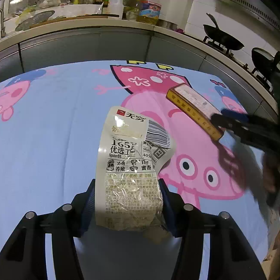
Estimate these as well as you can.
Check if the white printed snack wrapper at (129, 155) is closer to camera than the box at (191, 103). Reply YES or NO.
YES
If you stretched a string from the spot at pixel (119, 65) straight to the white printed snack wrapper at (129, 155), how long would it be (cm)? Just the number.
27.5
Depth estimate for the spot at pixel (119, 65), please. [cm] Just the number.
29.2
